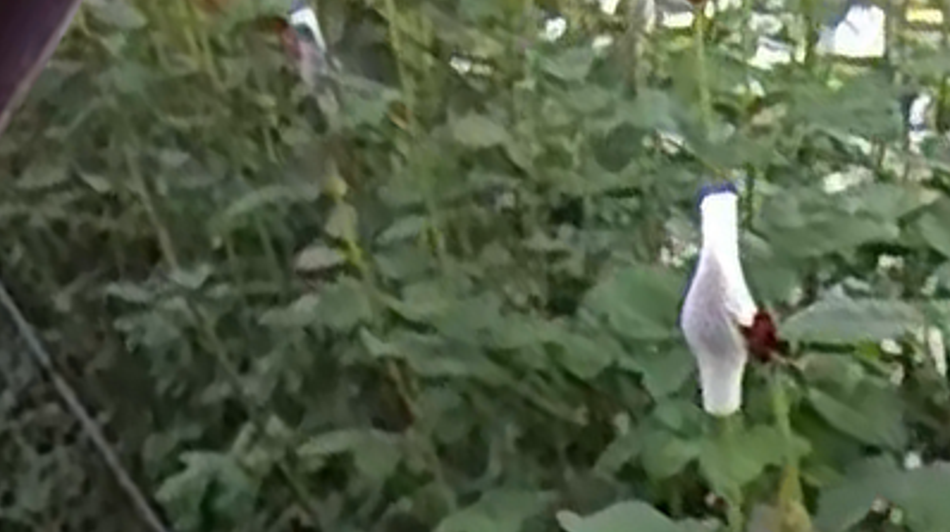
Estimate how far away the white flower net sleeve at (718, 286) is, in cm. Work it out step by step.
Edge pixels: (737, 193), (702, 405)
True size: about 9.5 cm
Size in pixels = sqrt((737 - 702)^2 + (405 - 193)^2) = 215 px
Focal length: about 1730 px
Distance from the camera = focal length * true size / size in pixels = 1730 * 9.5 / 215 = 76.4 cm
